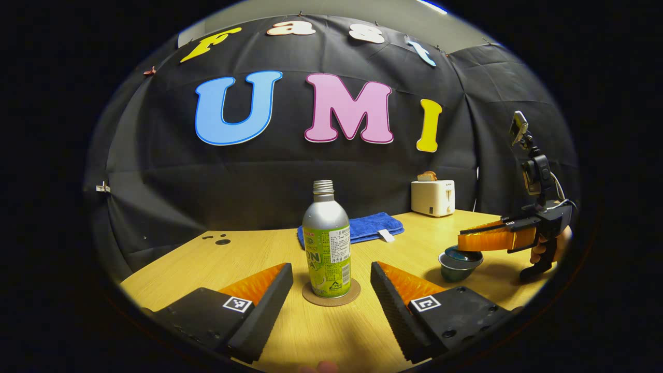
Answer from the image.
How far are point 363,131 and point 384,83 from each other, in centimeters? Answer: 29.4 cm
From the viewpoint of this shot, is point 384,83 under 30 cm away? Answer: no
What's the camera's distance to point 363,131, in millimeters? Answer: 573 mm
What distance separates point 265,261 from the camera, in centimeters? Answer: 35.1 cm
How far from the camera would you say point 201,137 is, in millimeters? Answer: 415 mm
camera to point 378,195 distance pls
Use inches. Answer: 25.6 in
